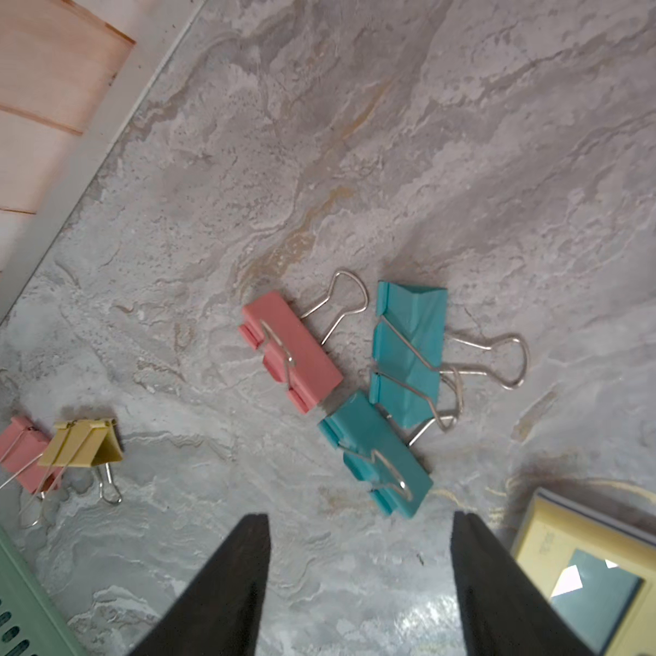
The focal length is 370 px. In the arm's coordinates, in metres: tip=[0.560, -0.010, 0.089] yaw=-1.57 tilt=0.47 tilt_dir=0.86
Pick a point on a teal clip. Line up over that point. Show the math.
Teal clip: at (379, 458)
Spot straight below the gripper: (422, 427)
Offset right in the image ~ -0.016 m
Offset up in the image ~ -0.013 m
Image right, in the arm's axes = (cos(yaw), sin(yaw)) = (cos(-1.57), sin(-1.57)) = (0.001, -1.000)
Image up, in the arm's axes = (-sin(yaw), cos(yaw)) = (1.000, 0.001)
Move = offset right * image right + offset up * image up = -0.016 * (0.001, -1.000) + (-0.013) * (1.000, 0.001) = (-0.013, 0.016) m
Target = tip + move = (0.560, -0.010) + (-0.013, 0.016) = (0.547, 0.006) m
Length of the move = sqrt((-0.013)**2 + 0.016**2) = 0.021 m
Lined up already (within 0.02 m)? 0.021 >= 0.02, so no
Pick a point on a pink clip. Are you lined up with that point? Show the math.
Pink clip: at (21, 443)
Spot straight below the gripper: (422, 427)
Offset right in the image ~ -0.277 m
Offset up in the image ~ -0.053 m
Image right, in the arm's axes = (cos(yaw), sin(yaw)) = (cos(-1.57), sin(-1.57)) = (0.001, -1.000)
Image up, in the arm's axes = (-sin(yaw), cos(yaw)) = (1.000, 0.001)
Move = offset right * image right + offset up * image up = -0.277 * (0.001, -1.000) + (-0.053) * (1.000, 0.001) = (-0.053, 0.277) m
Target = tip + move = (0.560, -0.010) + (-0.053, 0.277) = (0.507, 0.267) m
Length of the move = sqrt((-0.053)**2 + 0.277**2) = 0.282 m
Lined up (within 0.02 m)? 0.282 >= 0.02, so no
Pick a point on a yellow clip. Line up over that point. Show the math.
Yellow clip: at (83, 445)
Spot straight below the gripper: (422, 427)
Offset right in the image ~ -0.206 m
Offset up in the image ~ -0.041 m
Image right, in the arm's axes = (cos(yaw), sin(yaw)) = (cos(-1.57), sin(-1.57)) = (0.001, -1.000)
Image up, in the arm's axes = (-sin(yaw), cos(yaw)) = (1.000, 0.001)
Move = offset right * image right + offset up * image up = -0.206 * (0.001, -1.000) + (-0.041) * (1.000, 0.001) = (-0.041, 0.206) m
Target = tip + move = (0.560, -0.010) + (-0.041, 0.206) = (0.519, 0.196) m
Length of the move = sqrt((-0.041)**2 + 0.206**2) = 0.210 m
Lined up already (within 0.02 m)? 0.210 >= 0.02, so no
